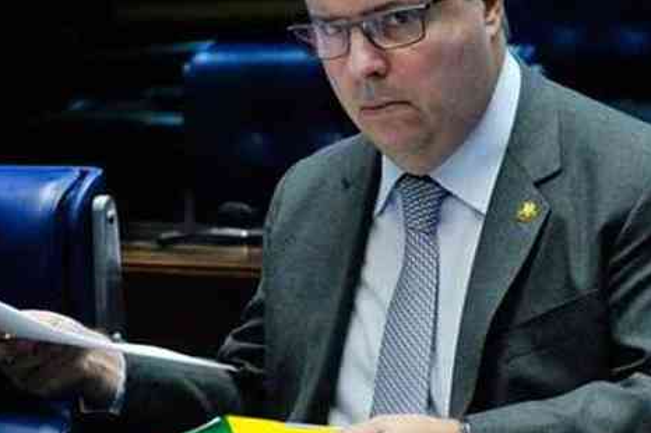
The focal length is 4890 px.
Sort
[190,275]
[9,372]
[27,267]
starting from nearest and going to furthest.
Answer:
1. [9,372]
2. [27,267]
3. [190,275]

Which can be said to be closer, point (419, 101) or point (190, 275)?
point (419, 101)

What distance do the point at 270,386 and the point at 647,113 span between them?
668 cm

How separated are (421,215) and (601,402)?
633 millimetres

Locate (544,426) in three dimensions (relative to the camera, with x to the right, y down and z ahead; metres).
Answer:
(0.25, 0.24, 5.53)

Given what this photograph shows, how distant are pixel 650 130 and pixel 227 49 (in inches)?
214

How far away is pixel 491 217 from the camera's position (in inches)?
235

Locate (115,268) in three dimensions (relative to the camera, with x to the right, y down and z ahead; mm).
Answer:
(-303, 76, 7052)

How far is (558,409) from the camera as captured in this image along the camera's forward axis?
5557 millimetres

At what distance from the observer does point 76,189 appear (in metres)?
7.01

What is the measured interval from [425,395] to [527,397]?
0.16 metres

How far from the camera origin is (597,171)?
5941 mm

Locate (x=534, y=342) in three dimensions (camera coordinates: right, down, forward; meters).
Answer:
(0.25, 0.15, 5.80)

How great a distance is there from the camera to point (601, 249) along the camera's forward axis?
19.1ft

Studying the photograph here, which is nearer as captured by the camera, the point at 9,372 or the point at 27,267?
the point at 9,372

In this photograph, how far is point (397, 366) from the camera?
19.6 ft

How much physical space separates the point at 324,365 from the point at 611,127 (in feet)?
1.52

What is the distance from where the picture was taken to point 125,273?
9.75 meters

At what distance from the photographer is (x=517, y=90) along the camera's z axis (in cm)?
620

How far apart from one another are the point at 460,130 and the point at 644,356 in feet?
1.75

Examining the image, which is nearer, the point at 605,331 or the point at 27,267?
the point at 605,331

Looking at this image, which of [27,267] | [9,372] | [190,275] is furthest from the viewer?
[190,275]

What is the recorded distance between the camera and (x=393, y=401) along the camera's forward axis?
5935 millimetres
